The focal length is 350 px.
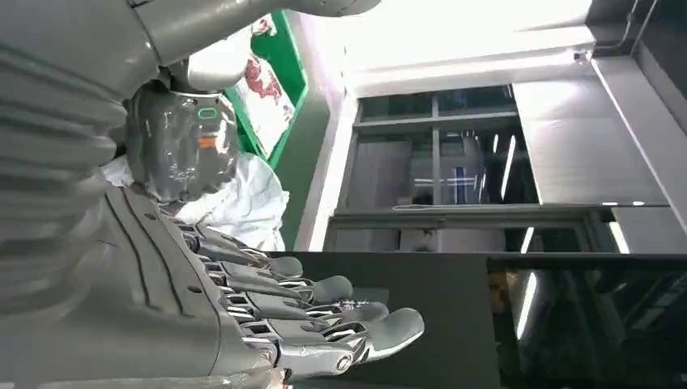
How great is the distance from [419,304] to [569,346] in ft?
0.43

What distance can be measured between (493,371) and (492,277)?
9.0 centimetres

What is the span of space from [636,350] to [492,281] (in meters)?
0.12

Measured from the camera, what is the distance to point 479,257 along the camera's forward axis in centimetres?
36.7

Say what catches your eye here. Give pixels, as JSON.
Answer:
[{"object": "parcel", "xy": [244, 195]}]

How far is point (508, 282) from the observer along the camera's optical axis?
13.54 inches

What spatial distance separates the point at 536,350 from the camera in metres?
0.30

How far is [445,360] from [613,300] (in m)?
0.16

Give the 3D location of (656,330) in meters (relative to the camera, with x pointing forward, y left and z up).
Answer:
(0.291, -0.262, -0.112)

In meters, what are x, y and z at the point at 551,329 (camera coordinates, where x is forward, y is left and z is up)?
(0.309, -0.184, -0.118)

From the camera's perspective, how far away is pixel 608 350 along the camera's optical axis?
0.29 metres

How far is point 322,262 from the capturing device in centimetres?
41.1

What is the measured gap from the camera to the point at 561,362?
0.953 feet

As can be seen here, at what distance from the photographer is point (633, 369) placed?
0.909ft

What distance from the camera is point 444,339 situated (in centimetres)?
32.2
